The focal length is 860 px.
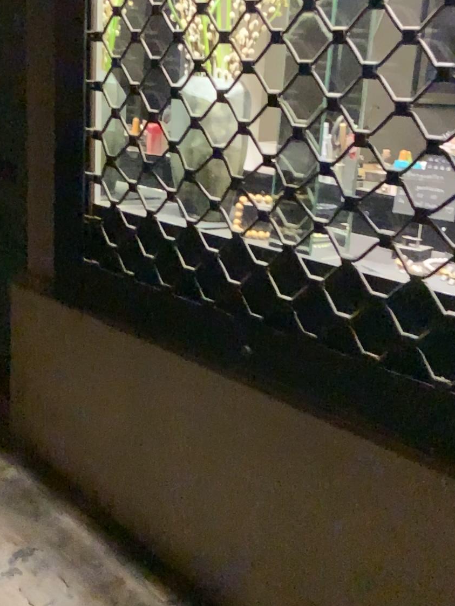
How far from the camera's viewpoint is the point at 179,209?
2142 mm

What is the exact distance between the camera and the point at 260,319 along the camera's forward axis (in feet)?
6.33

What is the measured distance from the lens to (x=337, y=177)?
1.72 m

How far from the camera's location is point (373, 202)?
1635mm

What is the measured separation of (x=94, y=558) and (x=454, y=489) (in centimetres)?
109

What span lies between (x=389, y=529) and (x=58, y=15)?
1.67 meters

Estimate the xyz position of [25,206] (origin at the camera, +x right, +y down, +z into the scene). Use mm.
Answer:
(-637, -305, 2703)

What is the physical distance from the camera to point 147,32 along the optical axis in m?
2.17

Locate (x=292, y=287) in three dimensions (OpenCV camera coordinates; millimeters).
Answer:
(141, -34, 1860)

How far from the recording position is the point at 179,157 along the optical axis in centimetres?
209

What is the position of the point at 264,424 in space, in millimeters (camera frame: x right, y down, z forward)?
(83, 274, 1928)

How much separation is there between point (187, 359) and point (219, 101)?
0.63 meters

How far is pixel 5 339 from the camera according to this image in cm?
324

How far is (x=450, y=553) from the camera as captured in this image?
61.7 inches

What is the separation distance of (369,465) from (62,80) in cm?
146

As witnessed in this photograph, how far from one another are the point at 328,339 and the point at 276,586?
60 cm

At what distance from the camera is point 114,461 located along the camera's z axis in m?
2.41
